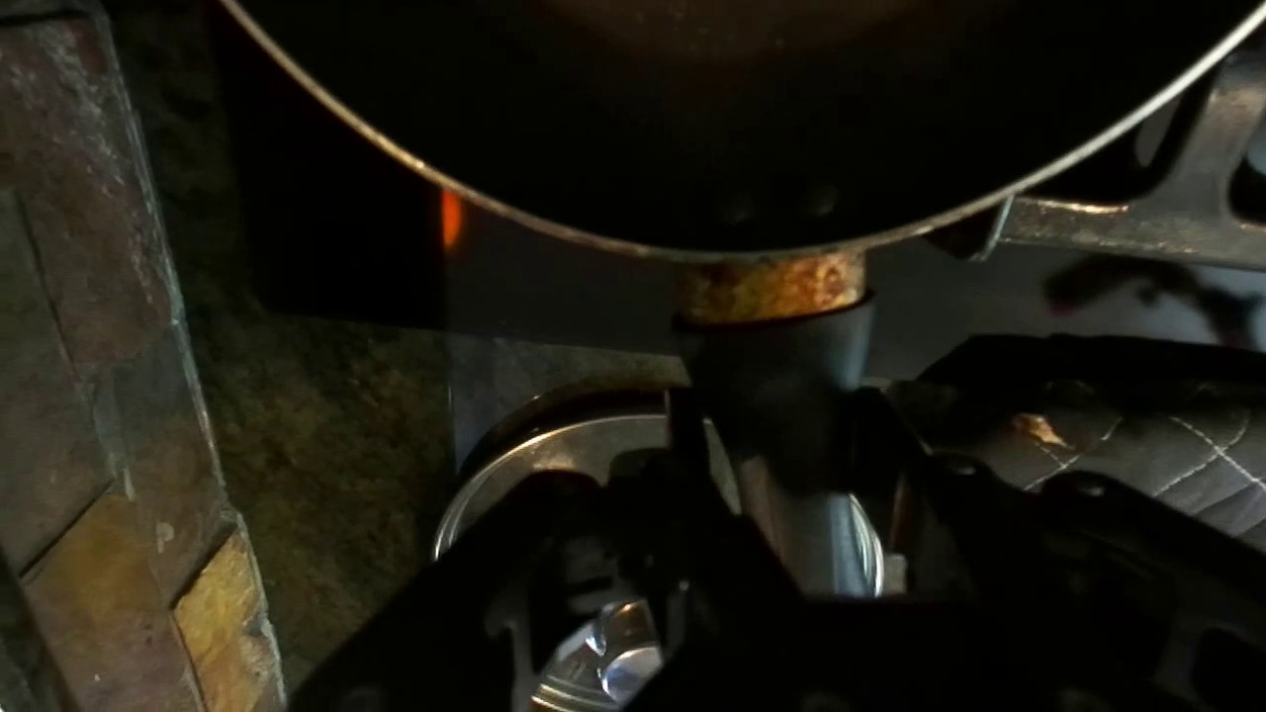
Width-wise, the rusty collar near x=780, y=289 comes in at eleven millimetres.
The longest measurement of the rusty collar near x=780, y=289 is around thirty-six millimetres.
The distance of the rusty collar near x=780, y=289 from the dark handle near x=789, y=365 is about sixteen millimetres.
